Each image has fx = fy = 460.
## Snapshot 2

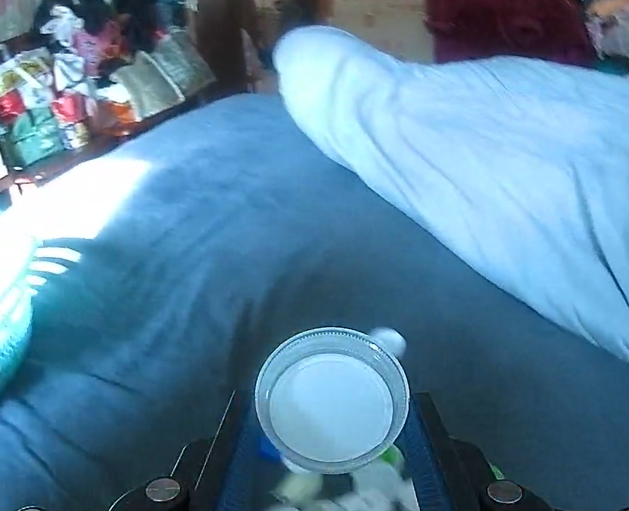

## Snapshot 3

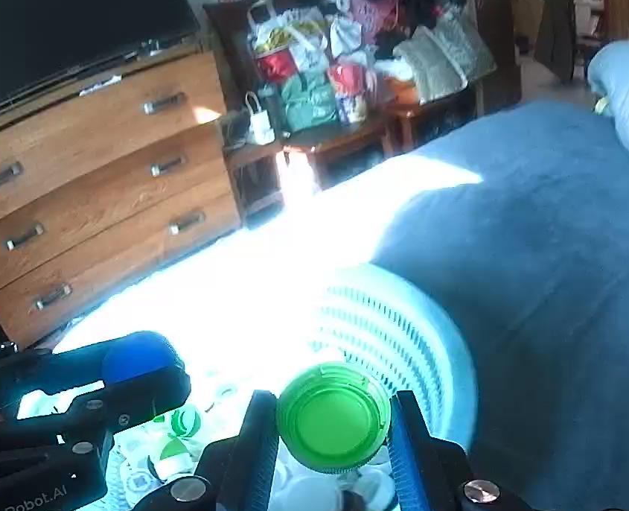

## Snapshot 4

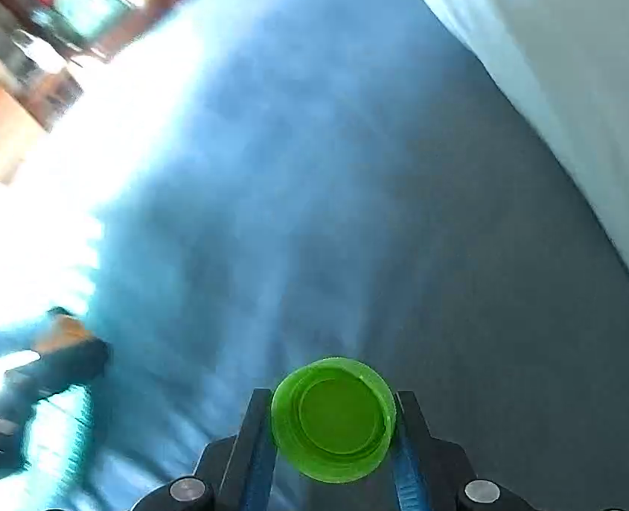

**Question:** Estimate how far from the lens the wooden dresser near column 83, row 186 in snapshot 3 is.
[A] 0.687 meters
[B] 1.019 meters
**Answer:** B

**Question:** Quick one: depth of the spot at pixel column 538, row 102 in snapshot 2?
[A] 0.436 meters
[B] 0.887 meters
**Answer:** B

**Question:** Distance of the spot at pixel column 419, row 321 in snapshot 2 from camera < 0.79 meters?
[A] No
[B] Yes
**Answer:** B

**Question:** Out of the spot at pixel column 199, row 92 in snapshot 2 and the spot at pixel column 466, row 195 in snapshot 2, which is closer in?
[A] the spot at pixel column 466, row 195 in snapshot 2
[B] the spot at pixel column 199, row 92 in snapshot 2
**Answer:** A

